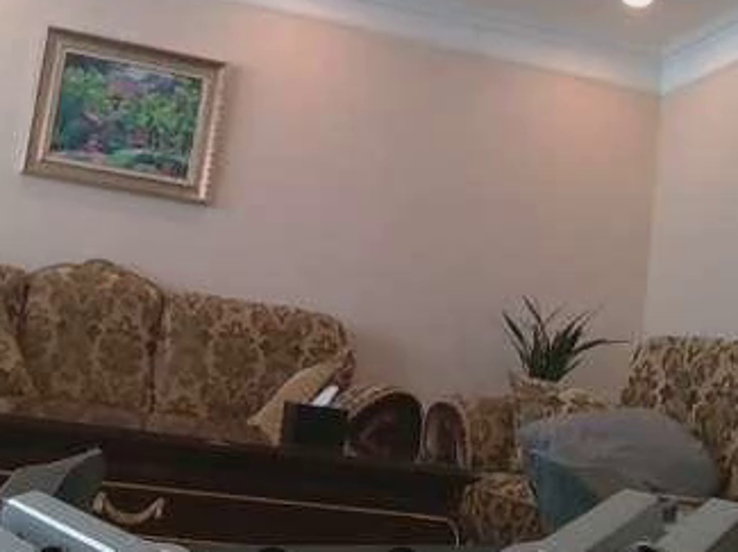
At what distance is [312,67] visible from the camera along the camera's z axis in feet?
13.168

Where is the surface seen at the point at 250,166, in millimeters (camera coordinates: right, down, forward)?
(-525, -479, 3879)

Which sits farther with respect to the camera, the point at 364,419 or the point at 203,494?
the point at 364,419

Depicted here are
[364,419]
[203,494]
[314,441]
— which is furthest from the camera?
[364,419]

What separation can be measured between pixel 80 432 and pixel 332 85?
2742 mm

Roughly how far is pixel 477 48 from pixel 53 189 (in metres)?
2.087

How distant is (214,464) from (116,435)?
19.2 centimetres

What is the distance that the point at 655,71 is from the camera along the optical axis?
181.00 inches

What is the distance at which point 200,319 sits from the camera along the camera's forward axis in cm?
344.0

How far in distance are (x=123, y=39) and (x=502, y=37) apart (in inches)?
70.80

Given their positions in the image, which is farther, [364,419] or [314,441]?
[364,419]

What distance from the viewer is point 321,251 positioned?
3.947 metres

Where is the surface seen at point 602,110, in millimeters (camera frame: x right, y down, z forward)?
(1131, -814, 4485)

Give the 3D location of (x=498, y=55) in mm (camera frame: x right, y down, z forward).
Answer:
(608, -1056, 4329)

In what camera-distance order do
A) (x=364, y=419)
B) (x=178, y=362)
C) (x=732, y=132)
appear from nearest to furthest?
(x=364, y=419)
(x=178, y=362)
(x=732, y=132)

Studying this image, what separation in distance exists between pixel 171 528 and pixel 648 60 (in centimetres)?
376.6

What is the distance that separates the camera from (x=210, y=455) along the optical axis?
1.656m

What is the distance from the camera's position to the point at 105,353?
10.827 ft

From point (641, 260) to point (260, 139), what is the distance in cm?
195.2

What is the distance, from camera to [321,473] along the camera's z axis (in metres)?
1.728

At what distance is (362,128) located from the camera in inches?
159.98

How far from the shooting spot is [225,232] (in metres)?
3.817

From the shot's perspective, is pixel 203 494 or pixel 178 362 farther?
pixel 178 362
